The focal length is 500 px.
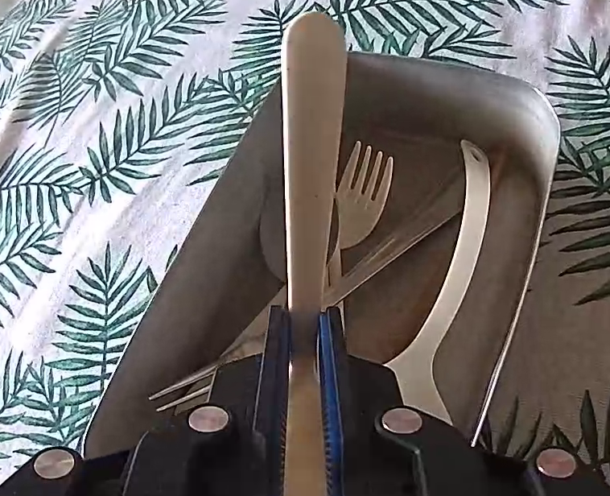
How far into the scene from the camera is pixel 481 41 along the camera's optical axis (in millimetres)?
259

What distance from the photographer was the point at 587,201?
202 millimetres

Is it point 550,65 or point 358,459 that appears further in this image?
point 550,65

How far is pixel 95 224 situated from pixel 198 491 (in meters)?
0.24

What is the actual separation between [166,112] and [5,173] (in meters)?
0.15

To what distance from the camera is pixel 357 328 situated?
0.21 meters

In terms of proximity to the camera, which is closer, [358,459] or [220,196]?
[358,459]

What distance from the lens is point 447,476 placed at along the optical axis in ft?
0.23

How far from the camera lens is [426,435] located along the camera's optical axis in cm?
8.0

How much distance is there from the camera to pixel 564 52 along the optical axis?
239 mm

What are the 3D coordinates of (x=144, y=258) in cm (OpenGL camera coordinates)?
(-8.5, -0.6, -25.6)

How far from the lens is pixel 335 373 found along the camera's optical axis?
0.320ft

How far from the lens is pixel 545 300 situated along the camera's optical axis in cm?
19.0

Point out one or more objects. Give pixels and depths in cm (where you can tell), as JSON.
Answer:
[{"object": "white spoon", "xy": [455, 270], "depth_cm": 18.7}, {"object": "white fork", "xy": [364, 182], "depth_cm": 21.2}, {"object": "metal tray", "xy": [536, 174]}]

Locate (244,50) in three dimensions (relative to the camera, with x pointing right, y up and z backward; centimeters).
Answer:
(-4.1, 13.1, -31.0)

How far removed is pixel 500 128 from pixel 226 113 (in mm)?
162

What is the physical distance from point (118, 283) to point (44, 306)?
54 mm

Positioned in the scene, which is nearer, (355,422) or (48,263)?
(355,422)
